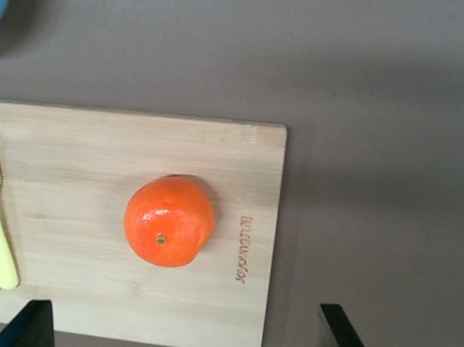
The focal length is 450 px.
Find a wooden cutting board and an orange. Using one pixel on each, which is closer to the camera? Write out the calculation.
Wooden cutting board: pixel (72, 281), depth ≈ 44.9 cm
Orange: pixel (170, 221), depth ≈ 35.5 cm
Compare the depths: 35.5 < 44.9
Closer to the camera: orange
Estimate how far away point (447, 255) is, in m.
0.410
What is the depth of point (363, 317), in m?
0.439
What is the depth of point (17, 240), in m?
0.440
